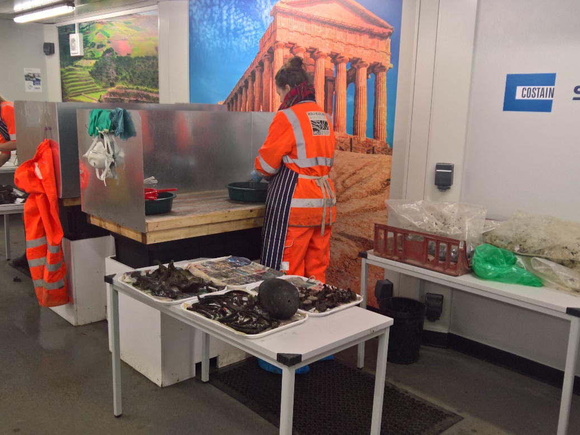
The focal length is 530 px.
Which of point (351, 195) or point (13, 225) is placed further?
point (13, 225)

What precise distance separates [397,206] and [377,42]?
1401 mm

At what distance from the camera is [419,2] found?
3.40 meters

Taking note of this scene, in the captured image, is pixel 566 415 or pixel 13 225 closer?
pixel 566 415

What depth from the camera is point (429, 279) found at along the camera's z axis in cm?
277

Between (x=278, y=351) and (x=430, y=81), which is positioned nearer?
(x=278, y=351)

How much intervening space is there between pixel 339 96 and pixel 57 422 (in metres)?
2.88

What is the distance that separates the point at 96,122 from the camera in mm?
2874

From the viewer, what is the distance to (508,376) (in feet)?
10.7

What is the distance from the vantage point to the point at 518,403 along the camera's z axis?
295cm

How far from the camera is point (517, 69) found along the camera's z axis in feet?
10.2

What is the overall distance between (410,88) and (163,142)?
1630 mm

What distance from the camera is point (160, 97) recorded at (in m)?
5.55

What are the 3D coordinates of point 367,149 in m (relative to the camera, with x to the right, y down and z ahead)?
(0.56, -0.50, 3.93)

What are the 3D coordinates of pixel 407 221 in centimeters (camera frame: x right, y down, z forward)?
(65, 2, 298)

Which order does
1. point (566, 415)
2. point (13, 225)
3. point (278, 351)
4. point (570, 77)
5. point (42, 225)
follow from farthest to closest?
1. point (13, 225)
2. point (42, 225)
3. point (570, 77)
4. point (566, 415)
5. point (278, 351)

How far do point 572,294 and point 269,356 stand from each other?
157 centimetres

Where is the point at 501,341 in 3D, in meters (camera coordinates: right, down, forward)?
(1.30, 0.77, 3.36)

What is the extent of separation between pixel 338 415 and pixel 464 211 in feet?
4.18

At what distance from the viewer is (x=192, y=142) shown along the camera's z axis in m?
3.42

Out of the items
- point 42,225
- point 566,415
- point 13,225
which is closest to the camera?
point 566,415

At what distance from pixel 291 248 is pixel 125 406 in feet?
4.02

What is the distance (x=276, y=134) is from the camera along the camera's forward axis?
2.99 m
